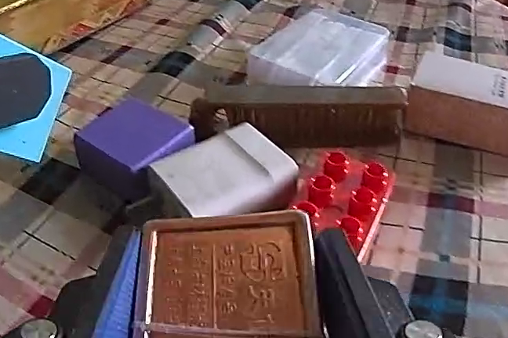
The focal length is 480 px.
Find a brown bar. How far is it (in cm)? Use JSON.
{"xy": [300, 113], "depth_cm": 21.0}
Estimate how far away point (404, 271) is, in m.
0.16
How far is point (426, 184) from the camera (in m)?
0.20
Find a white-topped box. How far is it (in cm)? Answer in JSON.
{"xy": [480, 109], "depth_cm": 20.3}
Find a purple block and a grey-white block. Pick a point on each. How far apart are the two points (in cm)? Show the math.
Purple block: at (133, 142), depth ~ 19.4 cm
Grey-white block: at (222, 180), depth ~ 17.5 cm
Gap across the image ~ 3.8 cm
Depth gap = 19.4 - 17.5 = 1.9 cm
Distance = sqrt(gap across the image**2 + depth gap**2) = sqrt(3.8**2 + 1.9**2) = 4.2 cm
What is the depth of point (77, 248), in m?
0.17
